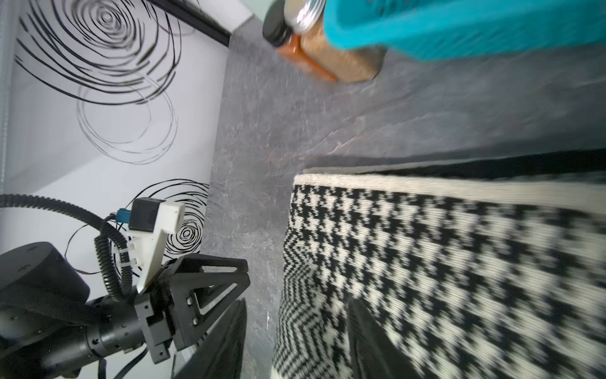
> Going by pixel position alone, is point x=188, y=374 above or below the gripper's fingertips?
below
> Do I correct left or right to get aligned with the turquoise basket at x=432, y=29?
right
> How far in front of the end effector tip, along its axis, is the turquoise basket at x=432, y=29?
7.9 centimetres
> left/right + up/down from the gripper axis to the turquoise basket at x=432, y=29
7.3 centimetres right, 10.9 centimetres up
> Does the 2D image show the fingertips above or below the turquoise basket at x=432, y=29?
below
